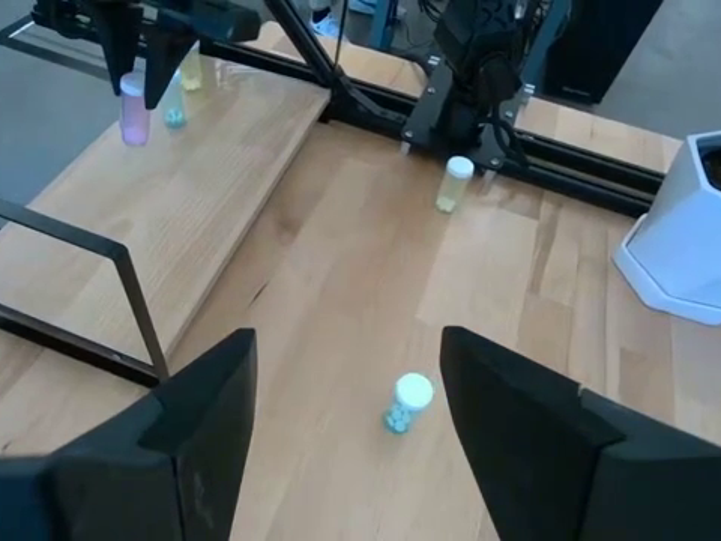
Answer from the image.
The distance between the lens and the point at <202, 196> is 46.3 centimeters.
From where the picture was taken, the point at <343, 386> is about 41.7 centimeters away.
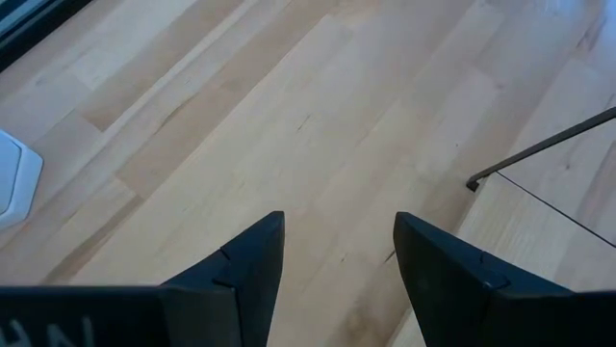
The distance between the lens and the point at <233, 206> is 33.6 centimeters.
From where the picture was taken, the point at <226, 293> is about 5.5 centimeters away.
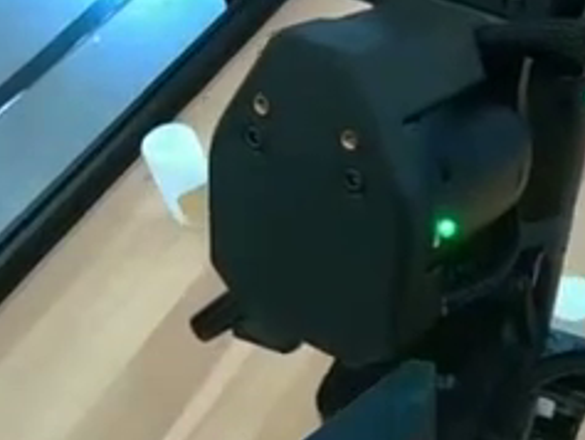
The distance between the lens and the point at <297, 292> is 19.4 centimeters.
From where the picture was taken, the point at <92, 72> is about 219.2 centimeters away.
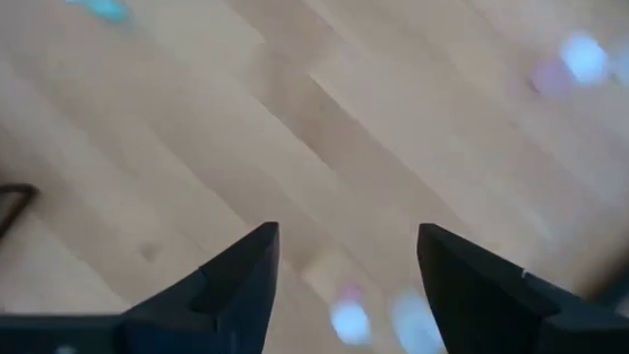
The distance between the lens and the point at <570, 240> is 31.9 centimeters.
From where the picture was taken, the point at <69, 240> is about 36.9 centimeters away.
